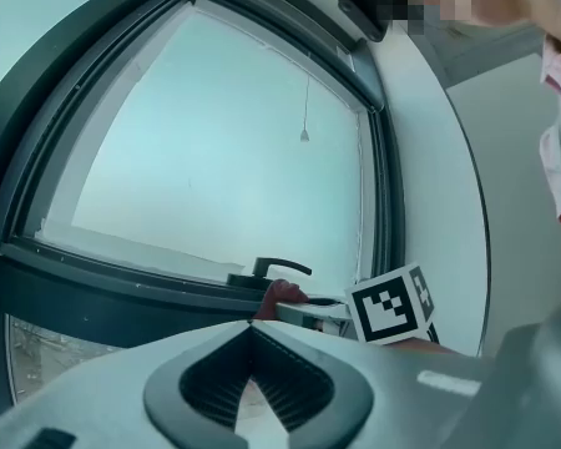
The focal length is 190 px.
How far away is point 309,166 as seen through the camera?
1.666 feet

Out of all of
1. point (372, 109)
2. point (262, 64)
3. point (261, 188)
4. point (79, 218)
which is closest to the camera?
point (79, 218)

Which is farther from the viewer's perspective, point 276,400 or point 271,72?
point 271,72

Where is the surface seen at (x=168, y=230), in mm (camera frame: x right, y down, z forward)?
(-185, 8, 279)

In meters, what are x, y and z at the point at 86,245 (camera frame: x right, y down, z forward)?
(-0.291, 0.030, 0.195)

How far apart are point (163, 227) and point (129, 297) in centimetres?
13.1

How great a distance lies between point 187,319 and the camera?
0.721 feet

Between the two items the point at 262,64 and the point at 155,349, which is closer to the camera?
the point at 155,349

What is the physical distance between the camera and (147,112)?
0.897 ft

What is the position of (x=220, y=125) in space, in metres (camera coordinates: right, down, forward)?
(-0.122, -0.214, 0.363)

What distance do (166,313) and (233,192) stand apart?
9.76 inches

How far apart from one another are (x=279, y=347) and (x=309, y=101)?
674mm

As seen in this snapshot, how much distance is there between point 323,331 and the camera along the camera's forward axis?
0.676ft

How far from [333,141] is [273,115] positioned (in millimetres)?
238

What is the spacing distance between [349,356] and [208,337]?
0.217 ft

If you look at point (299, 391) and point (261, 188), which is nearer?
point (299, 391)

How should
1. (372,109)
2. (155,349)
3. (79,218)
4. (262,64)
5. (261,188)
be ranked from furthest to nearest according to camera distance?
(372,109) > (262,64) > (261,188) > (79,218) > (155,349)

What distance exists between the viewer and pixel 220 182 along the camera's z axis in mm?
347

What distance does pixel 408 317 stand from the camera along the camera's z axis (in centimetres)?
15.0

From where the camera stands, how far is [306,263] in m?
0.454

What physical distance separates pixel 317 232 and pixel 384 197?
0.295 meters

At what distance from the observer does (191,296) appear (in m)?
0.217

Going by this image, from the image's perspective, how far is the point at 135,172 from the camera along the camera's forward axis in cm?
25.5
